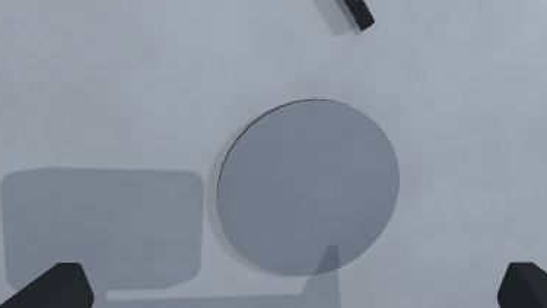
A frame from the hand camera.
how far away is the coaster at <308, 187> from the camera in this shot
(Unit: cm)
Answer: 21.9 cm.
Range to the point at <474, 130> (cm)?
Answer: 23.2 cm.
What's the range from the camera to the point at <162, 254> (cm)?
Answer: 21.9 cm.
